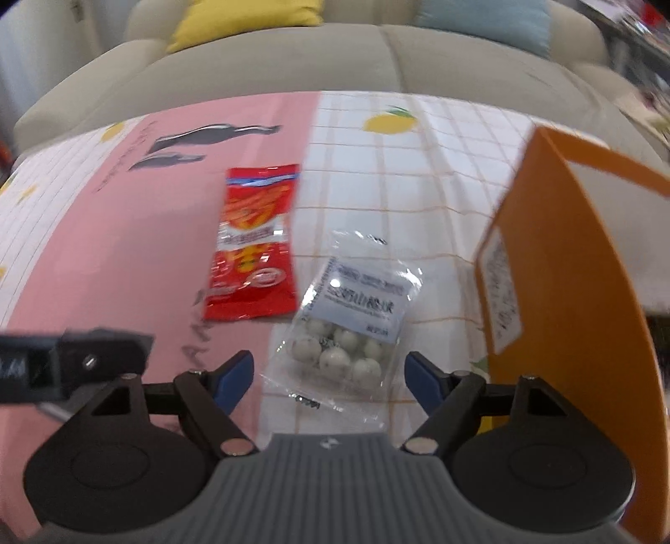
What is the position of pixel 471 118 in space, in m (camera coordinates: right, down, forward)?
(0.187, -0.219, 0.347)

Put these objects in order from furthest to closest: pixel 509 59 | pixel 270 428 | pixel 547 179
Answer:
pixel 509 59
pixel 270 428
pixel 547 179

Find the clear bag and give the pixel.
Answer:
[351,317]

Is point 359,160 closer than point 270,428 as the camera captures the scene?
No

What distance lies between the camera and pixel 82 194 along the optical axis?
29.3 cm

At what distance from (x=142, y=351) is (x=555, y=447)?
0.222m

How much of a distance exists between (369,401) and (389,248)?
0.110 m

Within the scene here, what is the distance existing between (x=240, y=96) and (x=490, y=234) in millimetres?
421

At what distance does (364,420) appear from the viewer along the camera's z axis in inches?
6.24

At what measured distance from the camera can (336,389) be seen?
0.169 meters

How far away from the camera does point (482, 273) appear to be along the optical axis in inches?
7.54

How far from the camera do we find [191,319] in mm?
195

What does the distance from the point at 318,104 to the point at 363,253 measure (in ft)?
0.842

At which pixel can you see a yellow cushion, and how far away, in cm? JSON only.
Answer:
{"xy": [247, 21], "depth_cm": 61.0}

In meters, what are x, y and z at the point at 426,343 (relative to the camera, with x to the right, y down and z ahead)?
(0.058, 0.037, 0.181)

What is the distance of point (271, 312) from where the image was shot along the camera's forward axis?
7.63 inches

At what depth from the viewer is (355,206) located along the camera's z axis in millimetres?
249

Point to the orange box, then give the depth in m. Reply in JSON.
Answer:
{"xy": [557, 293], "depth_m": 0.106}

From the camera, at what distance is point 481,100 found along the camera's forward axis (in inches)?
15.49

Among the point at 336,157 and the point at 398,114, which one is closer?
the point at 336,157
